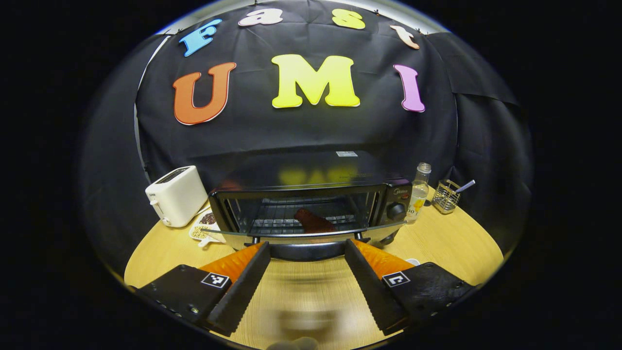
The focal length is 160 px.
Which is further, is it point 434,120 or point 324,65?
point 434,120

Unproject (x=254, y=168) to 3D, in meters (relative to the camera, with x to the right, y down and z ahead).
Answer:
(-0.110, -0.023, 0.293)

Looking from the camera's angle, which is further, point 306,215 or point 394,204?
point 306,215

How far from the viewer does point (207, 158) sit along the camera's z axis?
1.658ft

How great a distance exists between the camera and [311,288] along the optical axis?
0.22 meters

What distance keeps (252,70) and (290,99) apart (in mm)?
219

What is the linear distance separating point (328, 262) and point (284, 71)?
27.17 inches

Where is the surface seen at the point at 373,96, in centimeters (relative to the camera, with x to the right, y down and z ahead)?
(26.6, -38.9, 51.9)

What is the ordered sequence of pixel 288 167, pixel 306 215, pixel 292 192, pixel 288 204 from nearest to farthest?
pixel 292 192 < pixel 288 167 < pixel 306 215 < pixel 288 204

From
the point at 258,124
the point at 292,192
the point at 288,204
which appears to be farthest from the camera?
the point at 258,124

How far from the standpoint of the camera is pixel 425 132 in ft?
1.92

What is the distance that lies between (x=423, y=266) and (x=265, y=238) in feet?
0.50

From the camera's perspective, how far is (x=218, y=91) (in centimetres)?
42.5

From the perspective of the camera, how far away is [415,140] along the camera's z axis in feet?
1.98

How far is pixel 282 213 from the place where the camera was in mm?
380

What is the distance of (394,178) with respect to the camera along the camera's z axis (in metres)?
0.22

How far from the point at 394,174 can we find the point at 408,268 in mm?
202

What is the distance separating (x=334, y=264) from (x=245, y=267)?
245 millimetres

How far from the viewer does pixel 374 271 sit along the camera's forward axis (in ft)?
0.27

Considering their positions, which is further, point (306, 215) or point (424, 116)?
point (424, 116)

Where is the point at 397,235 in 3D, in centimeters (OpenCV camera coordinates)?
(22.4, 16.3, 32.9)

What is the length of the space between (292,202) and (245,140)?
31.6 cm

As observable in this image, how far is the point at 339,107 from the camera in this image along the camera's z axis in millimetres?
527
